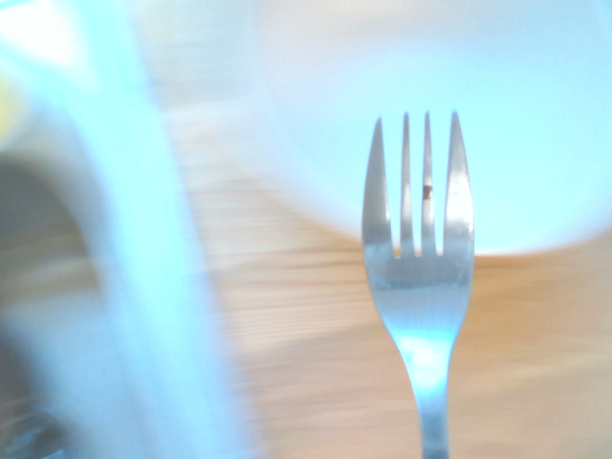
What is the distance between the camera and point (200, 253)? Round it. Point (200, 253) sits about 30 cm away.
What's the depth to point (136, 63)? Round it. I'd estimate 31 cm.
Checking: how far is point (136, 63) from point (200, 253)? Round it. They're about 11 cm apart.
